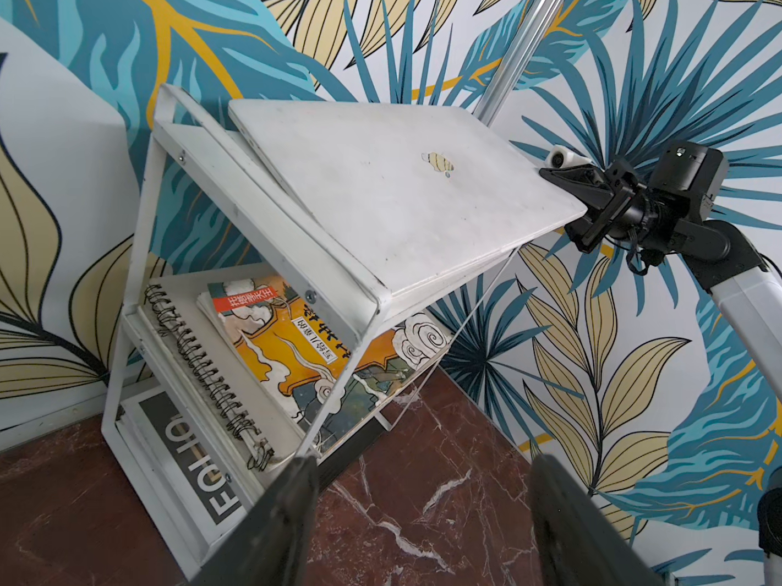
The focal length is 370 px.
**Estimate the left/right move needed to align the gripper with the spiral notebook at [213, 366]. Use a full sentence.**
The horizontal offset in the image from the tool tip to the spiral notebook at [213, 366] is 165 mm left.

**Project the fingertip-to-spiral notebook at [213, 366] vector onto the approach axis: how long is it? Use a full sentence.**
The forward offset of the spiral notebook at [213, 366] from the gripper's fingertips along the gripper's pointing direction is 166 mm.

